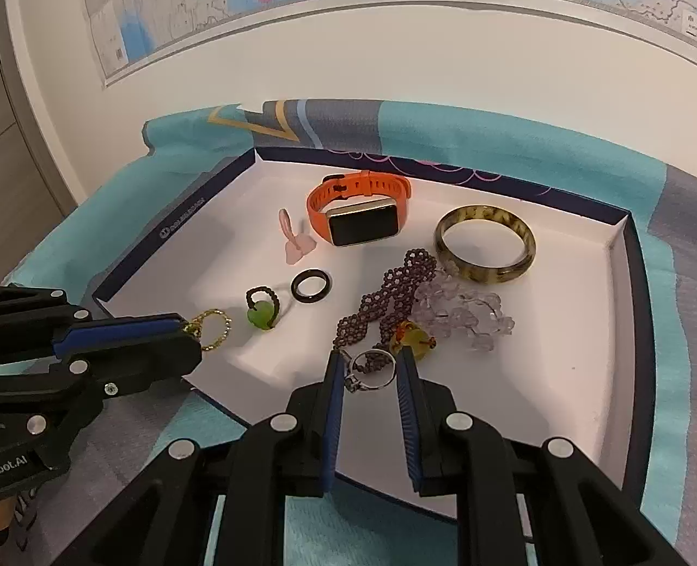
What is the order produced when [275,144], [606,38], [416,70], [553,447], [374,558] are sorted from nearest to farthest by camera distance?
[553,447] < [374,558] < [606,38] < [416,70] < [275,144]

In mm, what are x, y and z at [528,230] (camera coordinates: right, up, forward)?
(108, 31, 178)

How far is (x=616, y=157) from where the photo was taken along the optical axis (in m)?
0.182

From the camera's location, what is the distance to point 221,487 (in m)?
0.066

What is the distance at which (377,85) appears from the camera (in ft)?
0.869

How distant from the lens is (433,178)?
0.690ft

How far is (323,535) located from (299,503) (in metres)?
0.017

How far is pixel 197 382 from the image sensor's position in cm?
15.8

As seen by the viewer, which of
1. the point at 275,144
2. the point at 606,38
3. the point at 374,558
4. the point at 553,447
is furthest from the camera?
the point at 275,144

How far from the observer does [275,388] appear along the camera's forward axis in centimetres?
15.0

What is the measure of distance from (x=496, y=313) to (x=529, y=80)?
7.52 inches

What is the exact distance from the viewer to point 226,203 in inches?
10.13

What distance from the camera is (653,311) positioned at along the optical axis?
0.434 feet

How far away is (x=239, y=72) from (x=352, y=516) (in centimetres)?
42.0

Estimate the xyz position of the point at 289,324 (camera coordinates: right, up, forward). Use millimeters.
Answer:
(-31, -22, 173)

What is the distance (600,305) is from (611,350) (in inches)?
1.15

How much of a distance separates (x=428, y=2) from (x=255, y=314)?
26.1 cm

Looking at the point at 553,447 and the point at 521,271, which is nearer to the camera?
the point at 553,447

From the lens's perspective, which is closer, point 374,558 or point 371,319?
point 374,558

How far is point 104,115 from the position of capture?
0.543 m

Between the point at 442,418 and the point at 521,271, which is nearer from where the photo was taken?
the point at 442,418

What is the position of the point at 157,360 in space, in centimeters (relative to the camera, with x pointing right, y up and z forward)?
(-7.0, -2.8, 10.6)

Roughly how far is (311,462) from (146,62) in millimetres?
587
